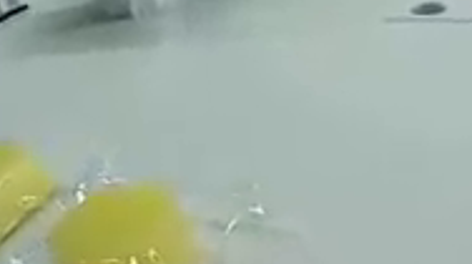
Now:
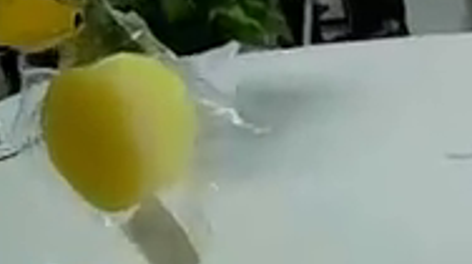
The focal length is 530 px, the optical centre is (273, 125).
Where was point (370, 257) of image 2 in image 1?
[305, 108]
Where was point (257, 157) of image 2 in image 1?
[193, 27]
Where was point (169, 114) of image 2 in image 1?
moved
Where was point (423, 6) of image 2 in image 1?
out of view
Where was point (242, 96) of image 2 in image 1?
out of view
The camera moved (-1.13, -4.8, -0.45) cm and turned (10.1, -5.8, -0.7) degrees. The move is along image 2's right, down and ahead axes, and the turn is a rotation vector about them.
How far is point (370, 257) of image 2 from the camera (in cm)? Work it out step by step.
In image 1: (305, 108)
Lens distortion: too large to triangulate
Estimated depth ≈ 42.4 cm
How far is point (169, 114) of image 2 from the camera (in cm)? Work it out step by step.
In image 1: it moved, so can't triangulate
Estimated depth ≈ 22.9 cm
